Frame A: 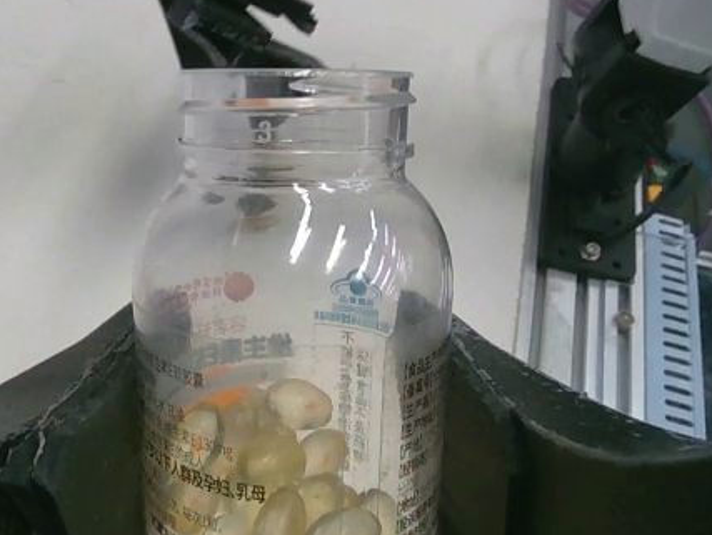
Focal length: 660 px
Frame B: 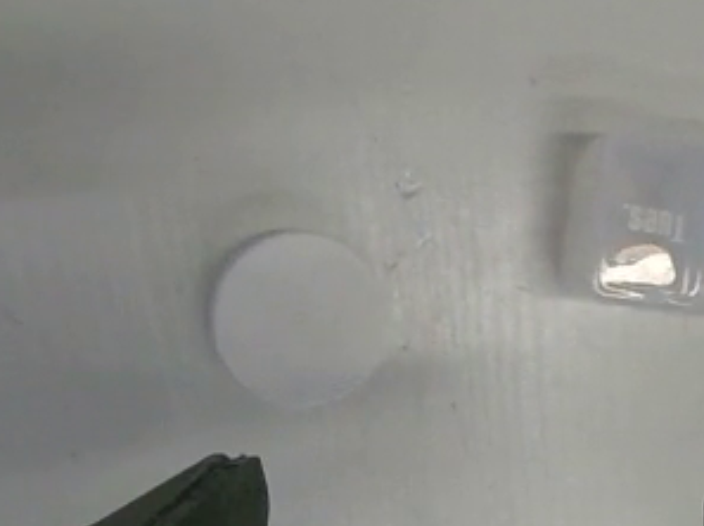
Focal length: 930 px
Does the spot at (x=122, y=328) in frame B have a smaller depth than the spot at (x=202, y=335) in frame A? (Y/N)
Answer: N.
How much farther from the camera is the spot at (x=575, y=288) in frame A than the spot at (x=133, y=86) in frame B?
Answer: 28.5 centimeters.
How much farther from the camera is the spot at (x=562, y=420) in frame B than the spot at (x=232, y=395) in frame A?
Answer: 13.7 centimeters.
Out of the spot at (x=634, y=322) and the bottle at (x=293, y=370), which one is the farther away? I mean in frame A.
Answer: The spot at (x=634, y=322).
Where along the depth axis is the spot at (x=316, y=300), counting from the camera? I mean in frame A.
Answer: Around 9.2 centimeters.
